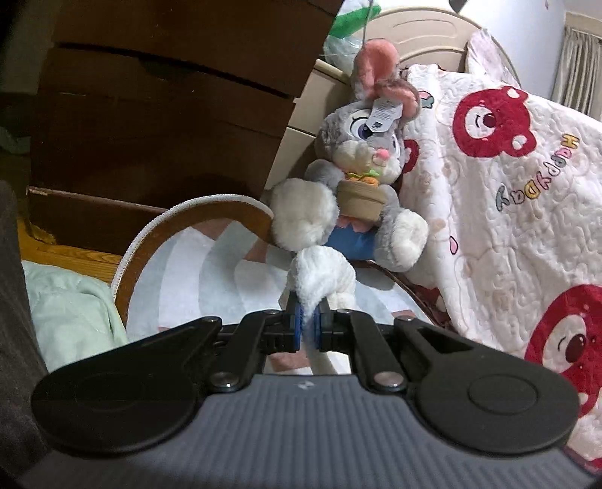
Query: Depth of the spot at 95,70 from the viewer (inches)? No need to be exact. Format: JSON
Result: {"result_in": 8}
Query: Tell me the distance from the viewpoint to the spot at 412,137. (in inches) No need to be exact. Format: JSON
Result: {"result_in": 24}
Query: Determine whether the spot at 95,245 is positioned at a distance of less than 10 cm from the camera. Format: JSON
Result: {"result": false}
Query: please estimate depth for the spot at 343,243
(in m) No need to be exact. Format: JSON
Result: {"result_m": 0.53}
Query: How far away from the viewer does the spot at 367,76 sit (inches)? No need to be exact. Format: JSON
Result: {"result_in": 20}
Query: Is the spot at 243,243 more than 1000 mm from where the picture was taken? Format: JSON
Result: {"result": false}
